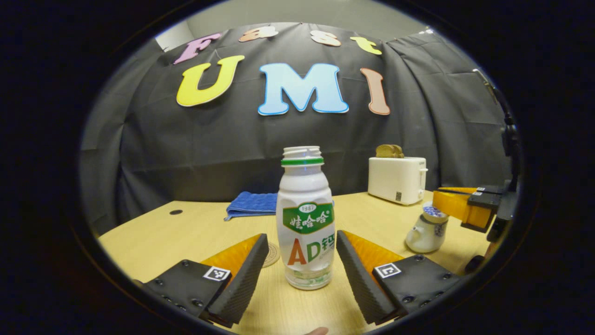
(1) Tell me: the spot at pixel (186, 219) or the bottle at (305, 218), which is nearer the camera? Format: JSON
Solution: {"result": "bottle at (305, 218)"}
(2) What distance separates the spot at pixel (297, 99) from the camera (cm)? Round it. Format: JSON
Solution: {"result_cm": 53}
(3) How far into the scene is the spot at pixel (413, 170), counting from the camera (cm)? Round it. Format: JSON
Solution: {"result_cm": 36}
